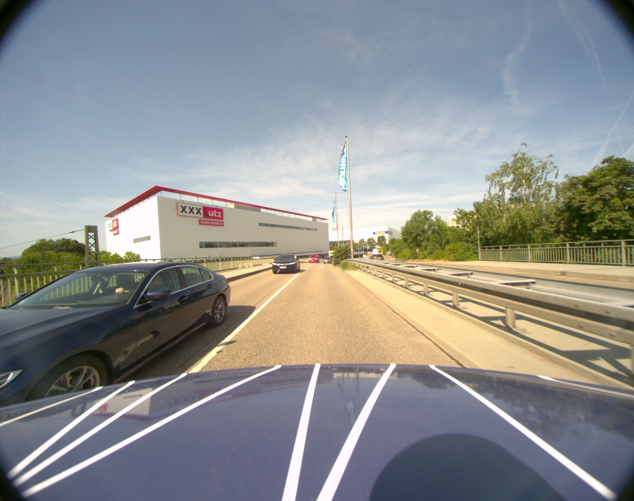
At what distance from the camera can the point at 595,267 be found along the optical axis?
11335mm

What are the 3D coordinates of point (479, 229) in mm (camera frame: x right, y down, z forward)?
(16615, -2373, 22901)

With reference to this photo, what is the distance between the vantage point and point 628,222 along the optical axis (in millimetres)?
10391

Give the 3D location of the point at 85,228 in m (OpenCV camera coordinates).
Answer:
(-10.44, -1.09, 9.98)

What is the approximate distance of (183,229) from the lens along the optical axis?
77.6 m

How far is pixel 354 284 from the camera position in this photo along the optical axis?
1086 centimetres

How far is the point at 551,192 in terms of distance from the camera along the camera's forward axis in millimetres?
15442

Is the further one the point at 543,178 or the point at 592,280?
the point at 543,178

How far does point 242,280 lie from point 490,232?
73.4 ft

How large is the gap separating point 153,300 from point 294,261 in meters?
14.3

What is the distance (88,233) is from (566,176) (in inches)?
1067

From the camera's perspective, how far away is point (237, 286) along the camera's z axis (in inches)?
468

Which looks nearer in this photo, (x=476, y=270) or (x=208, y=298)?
(x=208, y=298)

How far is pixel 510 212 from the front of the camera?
17.8 m

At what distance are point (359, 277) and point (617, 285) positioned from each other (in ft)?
31.2

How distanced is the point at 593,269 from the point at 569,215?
4.14 meters

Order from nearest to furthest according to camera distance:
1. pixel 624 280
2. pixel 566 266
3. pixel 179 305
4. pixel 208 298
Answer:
pixel 179 305 < pixel 208 298 < pixel 624 280 < pixel 566 266

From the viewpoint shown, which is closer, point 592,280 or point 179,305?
point 179,305

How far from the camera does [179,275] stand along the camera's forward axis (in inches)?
160

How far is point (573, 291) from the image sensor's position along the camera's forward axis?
718 cm

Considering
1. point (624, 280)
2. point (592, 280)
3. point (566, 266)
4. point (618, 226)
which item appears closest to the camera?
point (624, 280)

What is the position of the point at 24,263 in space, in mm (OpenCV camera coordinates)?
(-47297, 1739, 35889)

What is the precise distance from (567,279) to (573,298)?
4.61m
